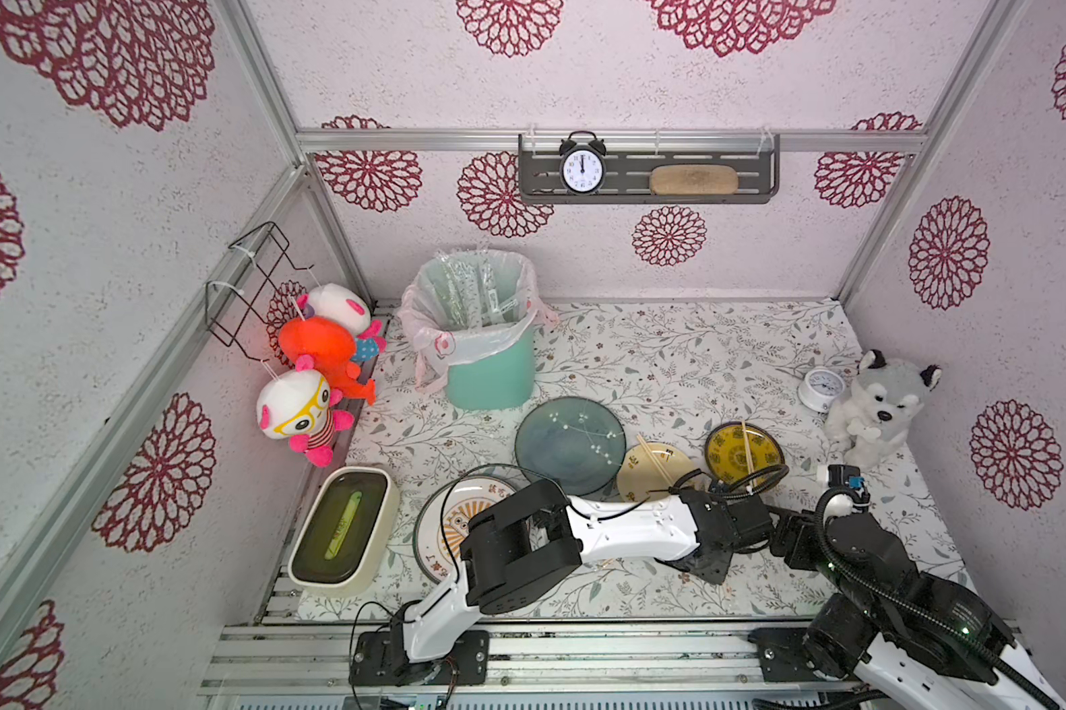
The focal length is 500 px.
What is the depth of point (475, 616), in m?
0.581
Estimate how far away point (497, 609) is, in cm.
50.6
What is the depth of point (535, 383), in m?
1.083
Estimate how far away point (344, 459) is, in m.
0.975
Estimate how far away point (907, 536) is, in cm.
87.6
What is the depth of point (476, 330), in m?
0.835
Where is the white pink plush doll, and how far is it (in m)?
(338, 302), 0.954 m
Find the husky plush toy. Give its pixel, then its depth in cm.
(871, 420), 86.1 cm
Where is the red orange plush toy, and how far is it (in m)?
(314, 339), 0.913 m
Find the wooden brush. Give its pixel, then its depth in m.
(664, 180), 0.926 m
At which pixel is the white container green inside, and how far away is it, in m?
(345, 500), 0.866 m
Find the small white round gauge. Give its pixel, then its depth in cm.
(821, 385), 103.1 cm
